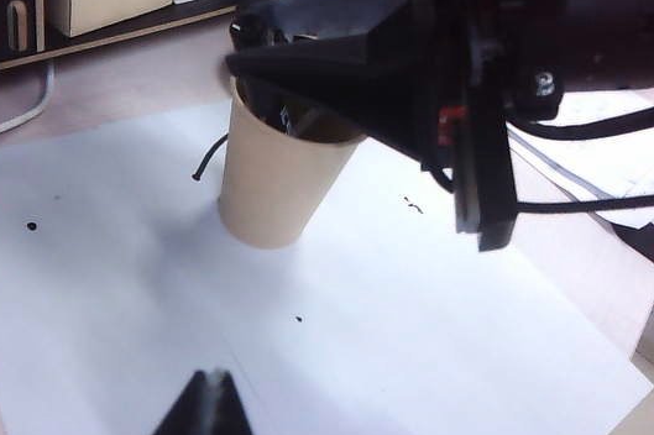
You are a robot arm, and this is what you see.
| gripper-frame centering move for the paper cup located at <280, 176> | Right: 1.2 centimetres and down: 5.8 centimetres |
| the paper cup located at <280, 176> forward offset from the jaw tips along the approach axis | 17.3 centimetres |
